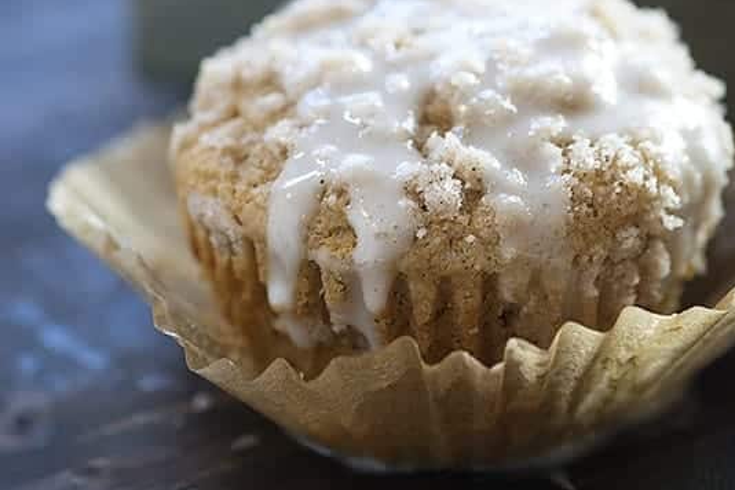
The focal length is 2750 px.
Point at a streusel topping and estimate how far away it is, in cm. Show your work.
Position in the image: (460, 119)
Endpoints: (179, 127), (720, 114)
Span in the image = sqrt((720 - 179)^2 + (127 - 114)^2) = 541 px
True span: about 6.9 cm
Distance from the camera = focal length * true span / span in the image = 2750 * 6.9 / 541 = 35.1 cm
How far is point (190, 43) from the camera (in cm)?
44.9
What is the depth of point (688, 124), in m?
0.353
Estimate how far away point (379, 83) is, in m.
0.357
